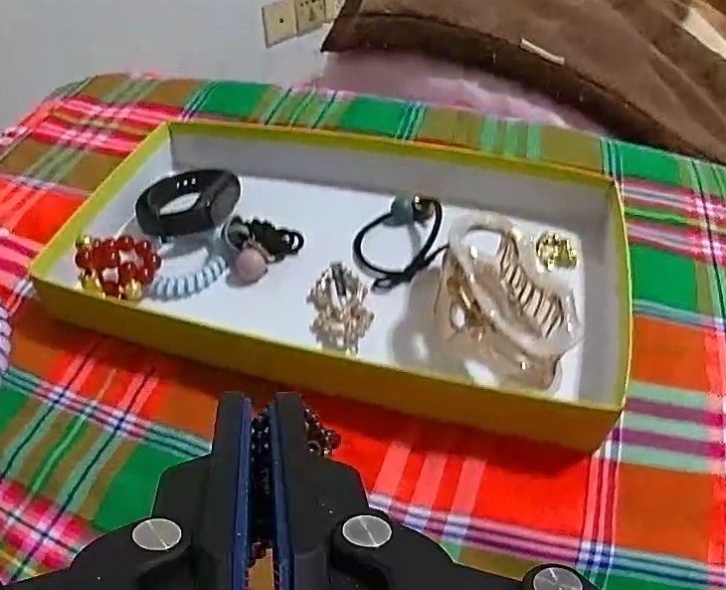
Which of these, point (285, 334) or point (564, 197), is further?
point (564, 197)

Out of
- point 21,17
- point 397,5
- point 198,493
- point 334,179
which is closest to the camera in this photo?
point 198,493

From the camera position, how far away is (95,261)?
10.84 inches

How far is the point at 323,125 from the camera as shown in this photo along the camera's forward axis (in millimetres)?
413

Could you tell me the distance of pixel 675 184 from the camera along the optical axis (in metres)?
0.359

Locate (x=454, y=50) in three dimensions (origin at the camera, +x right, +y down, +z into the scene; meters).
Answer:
(0.083, -0.203, 0.485)

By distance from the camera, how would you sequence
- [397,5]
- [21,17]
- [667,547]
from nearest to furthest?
[667,547], [397,5], [21,17]

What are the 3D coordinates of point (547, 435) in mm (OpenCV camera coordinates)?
(75, 56, 233)

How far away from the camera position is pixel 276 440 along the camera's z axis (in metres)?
0.106

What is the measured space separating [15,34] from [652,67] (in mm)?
885

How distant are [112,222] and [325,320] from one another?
0.145 m

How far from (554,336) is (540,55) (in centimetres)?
31.6

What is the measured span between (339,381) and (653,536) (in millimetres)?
145

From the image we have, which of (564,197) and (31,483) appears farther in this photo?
(564,197)

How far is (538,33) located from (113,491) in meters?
0.473

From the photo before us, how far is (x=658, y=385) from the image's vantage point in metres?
0.258

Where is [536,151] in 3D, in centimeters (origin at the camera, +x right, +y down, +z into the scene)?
(11.6, -9.1, 38.4)

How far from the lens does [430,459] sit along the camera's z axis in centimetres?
23.8

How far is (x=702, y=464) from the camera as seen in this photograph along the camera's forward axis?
227mm

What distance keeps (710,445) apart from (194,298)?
0.256m

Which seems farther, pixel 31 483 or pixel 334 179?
pixel 334 179

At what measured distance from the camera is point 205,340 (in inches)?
9.95

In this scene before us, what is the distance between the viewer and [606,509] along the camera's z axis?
218 millimetres
